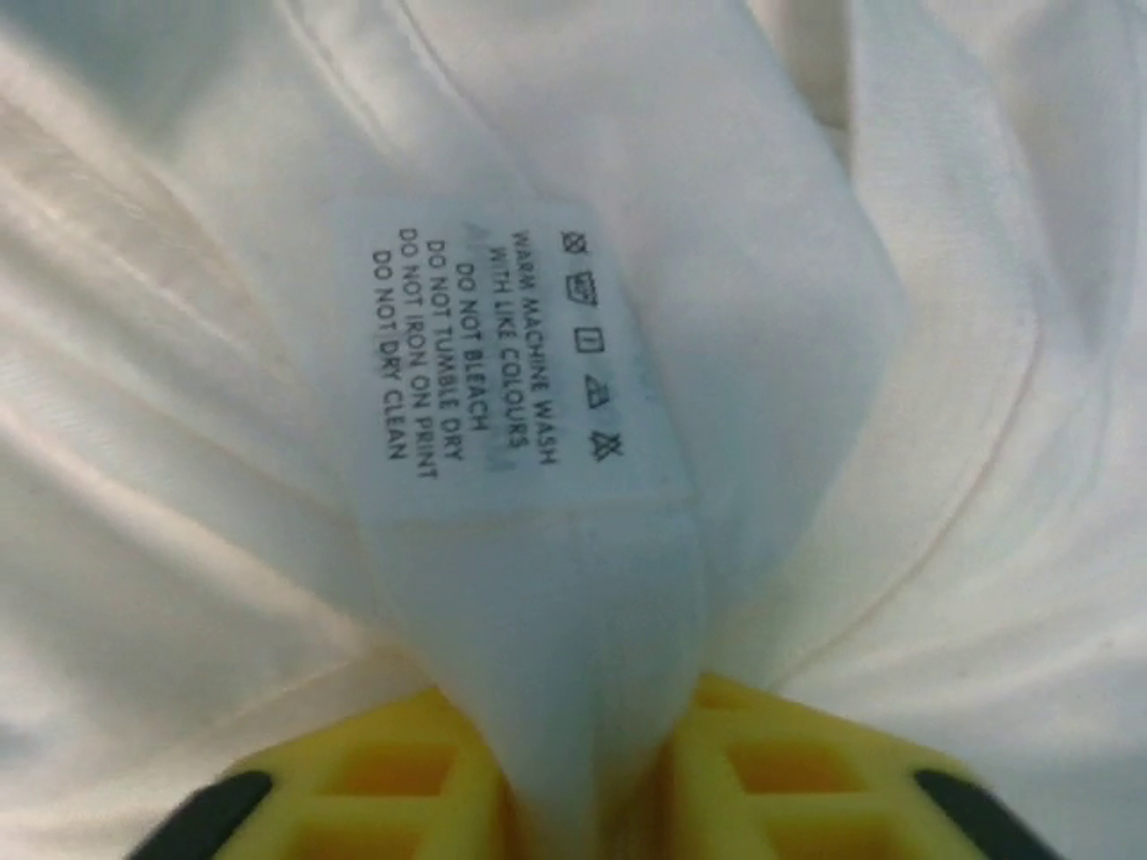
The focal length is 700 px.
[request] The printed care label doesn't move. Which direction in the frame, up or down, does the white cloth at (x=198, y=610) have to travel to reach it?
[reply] up
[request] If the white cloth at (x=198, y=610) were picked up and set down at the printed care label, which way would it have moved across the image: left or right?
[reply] right
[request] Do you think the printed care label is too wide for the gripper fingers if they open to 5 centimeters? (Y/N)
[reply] N
